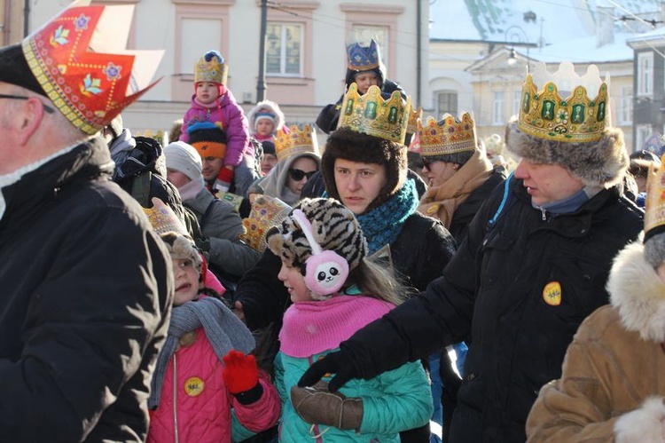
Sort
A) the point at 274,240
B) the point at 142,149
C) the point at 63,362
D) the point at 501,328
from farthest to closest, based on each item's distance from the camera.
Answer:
the point at 142,149 > the point at 274,240 > the point at 501,328 > the point at 63,362

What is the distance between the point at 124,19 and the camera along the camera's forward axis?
2.98 metres

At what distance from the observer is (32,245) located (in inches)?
109

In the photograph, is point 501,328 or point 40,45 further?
point 501,328

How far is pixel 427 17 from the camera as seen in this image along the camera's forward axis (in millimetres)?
32875

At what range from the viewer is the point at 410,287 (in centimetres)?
490

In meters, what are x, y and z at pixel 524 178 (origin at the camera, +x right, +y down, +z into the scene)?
(0.67, -0.15, 4.08)

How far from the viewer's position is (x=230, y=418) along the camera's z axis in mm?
4598

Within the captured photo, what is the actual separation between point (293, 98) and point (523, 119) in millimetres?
28183

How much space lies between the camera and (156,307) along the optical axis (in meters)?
2.82

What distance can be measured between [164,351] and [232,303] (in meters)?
0.81

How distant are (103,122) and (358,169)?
2.46 meters

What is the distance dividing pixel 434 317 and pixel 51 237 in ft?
6.03

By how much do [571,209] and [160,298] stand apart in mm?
1626

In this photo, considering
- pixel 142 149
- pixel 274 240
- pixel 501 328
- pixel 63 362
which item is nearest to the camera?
pixel 63 362

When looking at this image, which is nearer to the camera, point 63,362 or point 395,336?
point 63,362

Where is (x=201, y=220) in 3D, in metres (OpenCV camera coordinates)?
(-0.74, -0.01, 6.58)

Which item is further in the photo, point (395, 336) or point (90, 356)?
point (395, 336)

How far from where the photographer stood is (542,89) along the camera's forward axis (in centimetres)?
439

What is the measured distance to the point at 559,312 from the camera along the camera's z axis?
3787 mm

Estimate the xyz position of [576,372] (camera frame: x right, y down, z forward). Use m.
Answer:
(0.64, 0.39, 3.03)

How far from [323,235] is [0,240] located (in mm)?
1819

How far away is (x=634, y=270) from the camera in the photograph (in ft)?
9.86
